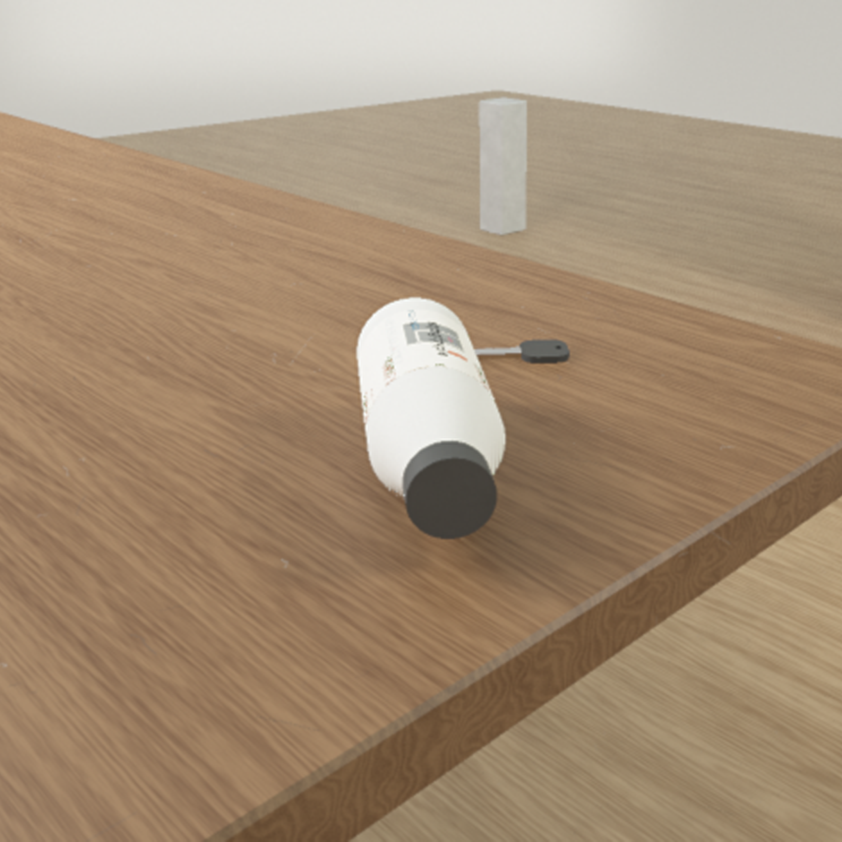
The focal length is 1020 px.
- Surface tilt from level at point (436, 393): 24°
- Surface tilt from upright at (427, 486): 0°
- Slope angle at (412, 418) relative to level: 37°
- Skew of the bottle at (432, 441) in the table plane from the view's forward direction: 5°
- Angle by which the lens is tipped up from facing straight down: 65°
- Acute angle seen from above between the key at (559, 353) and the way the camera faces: 89°
